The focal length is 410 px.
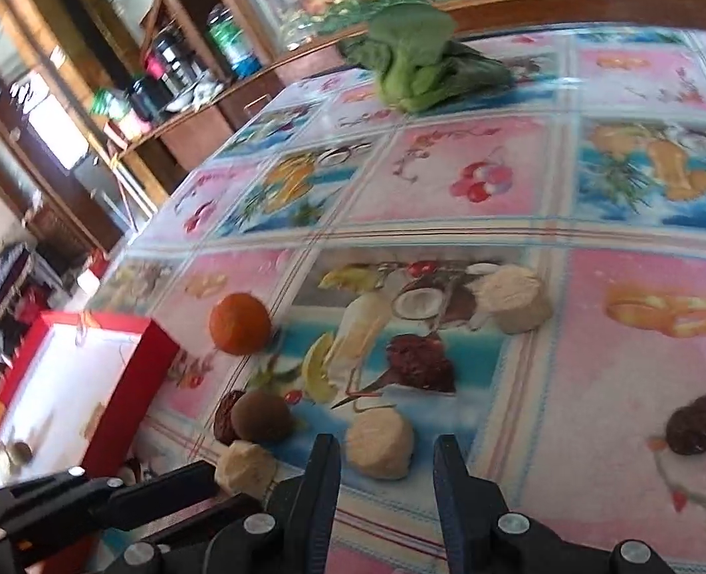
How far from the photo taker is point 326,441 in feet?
0.351

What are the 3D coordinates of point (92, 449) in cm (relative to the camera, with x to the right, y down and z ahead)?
(-15.2, 8.6, 18.6)

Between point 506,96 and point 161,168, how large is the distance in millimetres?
2057

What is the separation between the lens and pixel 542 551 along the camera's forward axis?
0.194ft

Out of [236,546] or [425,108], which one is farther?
[425,108]

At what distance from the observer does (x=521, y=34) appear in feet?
1.270

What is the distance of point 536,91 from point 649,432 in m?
0.294

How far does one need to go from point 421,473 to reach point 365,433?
2.5 centimetres

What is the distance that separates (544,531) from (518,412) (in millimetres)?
68

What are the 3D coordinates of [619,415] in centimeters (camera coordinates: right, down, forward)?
(9.0, 4.1, 11.2)

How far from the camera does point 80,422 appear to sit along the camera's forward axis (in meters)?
0.245

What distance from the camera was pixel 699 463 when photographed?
0.086 m

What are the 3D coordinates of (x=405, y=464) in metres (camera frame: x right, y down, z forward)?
(0.018, 0.061, 0.131)

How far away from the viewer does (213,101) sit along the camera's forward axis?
1.313 meters

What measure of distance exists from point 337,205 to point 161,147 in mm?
2058

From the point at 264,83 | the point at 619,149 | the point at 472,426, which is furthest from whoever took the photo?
the point at 264,83

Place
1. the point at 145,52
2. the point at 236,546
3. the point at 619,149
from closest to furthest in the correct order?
the point at 236,546 < the point at 619,149 < the point at 145,52

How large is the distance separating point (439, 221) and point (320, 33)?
4.188 feet

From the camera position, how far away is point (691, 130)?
189 mm

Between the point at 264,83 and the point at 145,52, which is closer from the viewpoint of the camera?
the point at 264,83

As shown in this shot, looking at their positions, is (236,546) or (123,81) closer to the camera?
(236,546)

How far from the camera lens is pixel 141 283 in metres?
0.357

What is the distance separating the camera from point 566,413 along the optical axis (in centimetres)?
12.2
